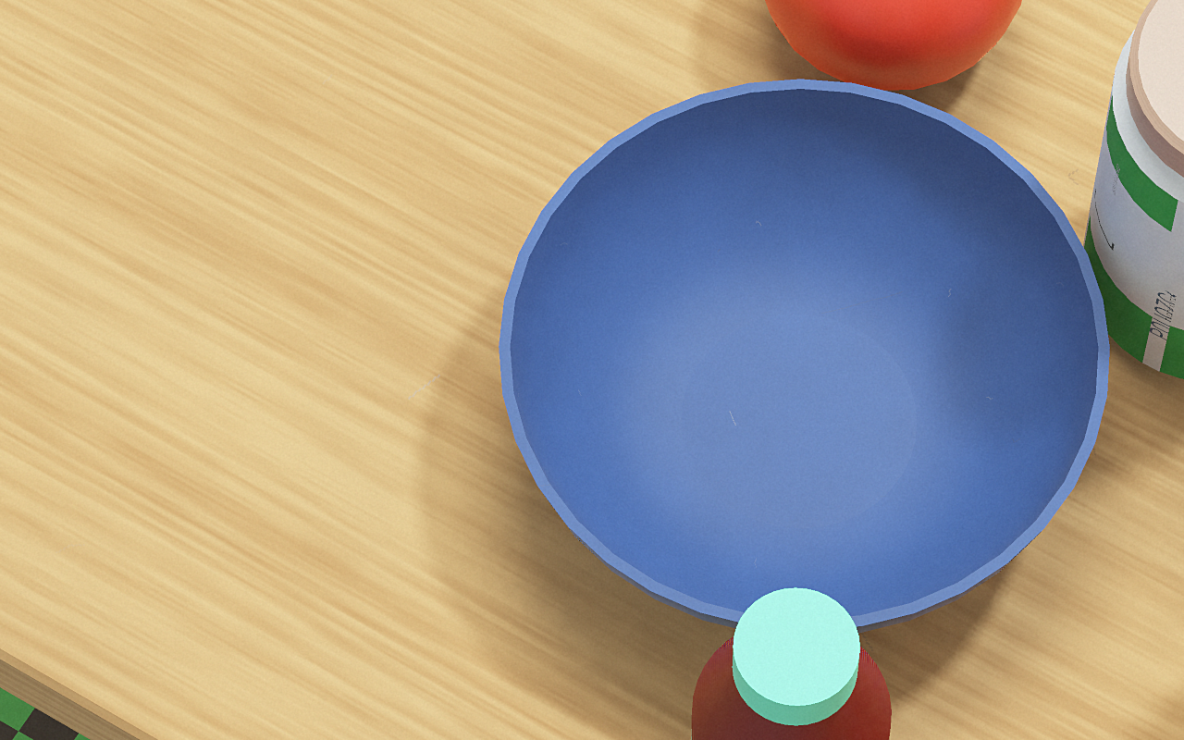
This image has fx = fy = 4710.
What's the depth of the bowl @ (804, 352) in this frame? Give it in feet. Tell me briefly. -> 4.3 feet.
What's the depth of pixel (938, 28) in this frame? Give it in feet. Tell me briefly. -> 4.2 feet.
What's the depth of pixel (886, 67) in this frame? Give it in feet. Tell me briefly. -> 4.3 feet.
